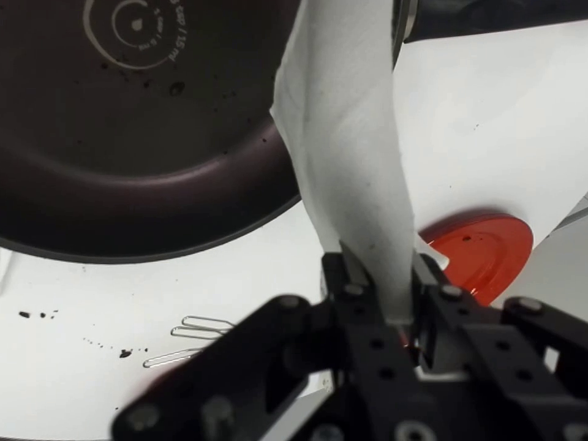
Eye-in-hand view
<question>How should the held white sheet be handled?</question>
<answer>Grip it gently and avoid pulling hard, as it looks thin and could tear.</answer>
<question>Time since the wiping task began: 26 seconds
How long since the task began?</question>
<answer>It has been 26 seconds since the task began.</answer>
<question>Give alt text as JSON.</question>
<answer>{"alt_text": "A black gripper holds a white, thin sheet over a white surface with a dark pan, bent metal wires and a red round object."}</answer>
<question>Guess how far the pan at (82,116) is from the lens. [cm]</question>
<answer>31 cm</answer>
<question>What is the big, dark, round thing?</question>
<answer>It is a pan with a dark inner surface.</answer>
